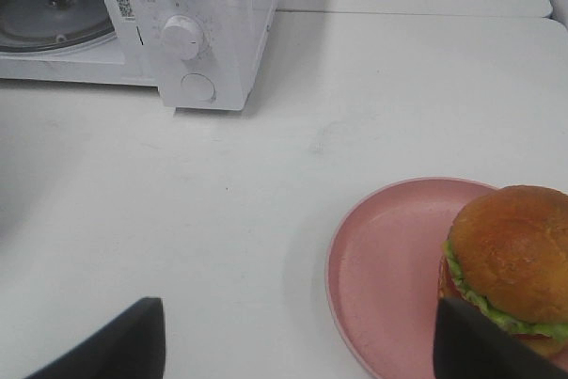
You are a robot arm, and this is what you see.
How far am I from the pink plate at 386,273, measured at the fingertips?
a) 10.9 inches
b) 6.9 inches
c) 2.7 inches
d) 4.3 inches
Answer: a
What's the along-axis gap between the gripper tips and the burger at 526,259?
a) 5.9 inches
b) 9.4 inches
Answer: a
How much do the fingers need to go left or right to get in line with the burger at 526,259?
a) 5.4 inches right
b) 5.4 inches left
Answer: a
